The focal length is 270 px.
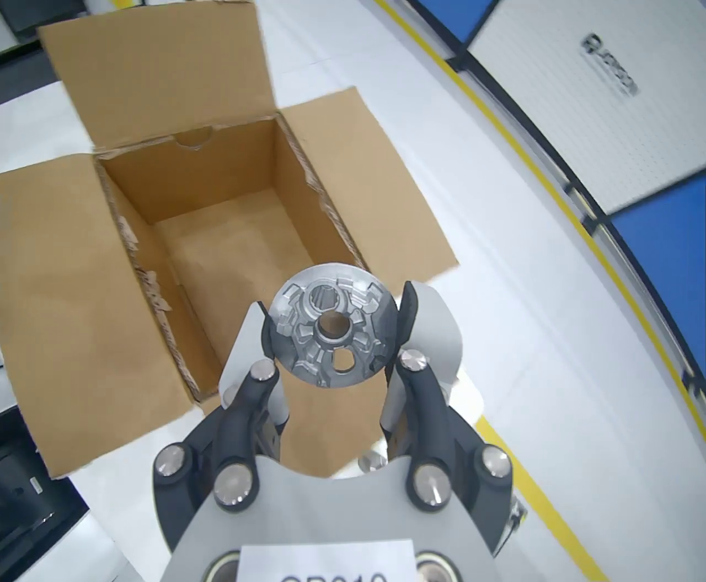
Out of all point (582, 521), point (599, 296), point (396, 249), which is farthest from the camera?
point (599, 296)

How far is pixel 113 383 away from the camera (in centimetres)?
22.8

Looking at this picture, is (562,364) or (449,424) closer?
(449,424)

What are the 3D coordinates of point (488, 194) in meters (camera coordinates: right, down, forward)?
(0.833, -0.551, 1.578)

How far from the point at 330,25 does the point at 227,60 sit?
6.154 feet

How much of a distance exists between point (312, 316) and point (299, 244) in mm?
389

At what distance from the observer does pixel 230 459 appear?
63mm

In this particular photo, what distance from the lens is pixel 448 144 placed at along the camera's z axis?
1599mm

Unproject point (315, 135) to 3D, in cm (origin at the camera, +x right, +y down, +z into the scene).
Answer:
(-4.7, -20.5, 35.7)

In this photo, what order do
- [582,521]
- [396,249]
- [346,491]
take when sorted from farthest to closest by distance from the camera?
[582,521], [396,249], [346,491]

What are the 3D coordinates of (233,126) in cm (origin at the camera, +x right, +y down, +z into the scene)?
(-15.6, -21.3, 34.5)

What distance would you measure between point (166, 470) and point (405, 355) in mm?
72

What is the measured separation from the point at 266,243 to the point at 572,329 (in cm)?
177.9

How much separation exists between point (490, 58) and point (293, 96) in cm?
143.0

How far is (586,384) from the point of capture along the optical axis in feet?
4.626

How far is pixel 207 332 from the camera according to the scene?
1.324 ft

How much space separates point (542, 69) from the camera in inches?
60.77

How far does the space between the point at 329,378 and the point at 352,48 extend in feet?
6.982

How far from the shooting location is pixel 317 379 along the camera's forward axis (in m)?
0.115

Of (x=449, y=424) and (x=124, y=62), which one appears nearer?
(x=449, y=424)

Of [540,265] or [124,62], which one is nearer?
[124,62]

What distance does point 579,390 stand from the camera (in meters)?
1.387

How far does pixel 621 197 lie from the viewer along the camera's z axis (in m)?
1.624
